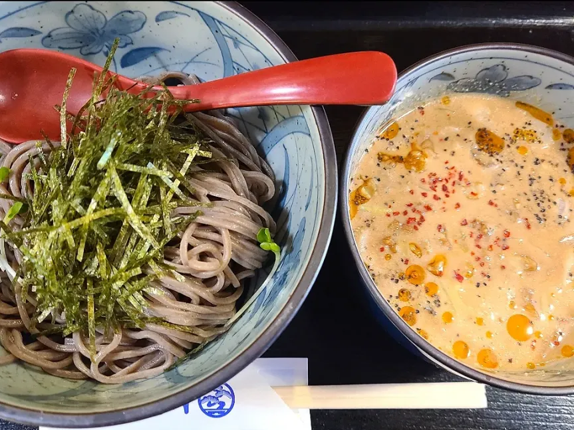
Operator: which one is more distant the chopsticks or the spoon handle
Reply in plain English.
Robot: The chopsticks, by depth.
Operator: How far does the spoon handle seen at (300, 84) sit from the chopsticks seen at (386, 395)? Reply in plain English.
Robot: That's roughly 14.8 centimetres.
Operator: If I'm looking through this camera, how far away is the spot at (9, 75)? Reply in plain English.
Robot: It's 27.6 centimetres away.
Operator: Looking at this photo, what's the depth of the spot at (199, 197)? Reply in plain English.
Robot: Estimated at 26.7 centimetres.
Operator: Please give distance of the spot at (9, 75) from the spot at (435, 113). Reply in plain English.
Robot: The distance is about 19.7 centimetres.
Operator: Between the spot at (199, 197) and the spot at (513, 310), what's the distance? Reply in plain English.
Robot: Close to 14.8 centimetres.
Operator: Would you say the spot at (435, 113) lies more than 70 centimetres from where the camera is? Return a boolean.
Robot: false
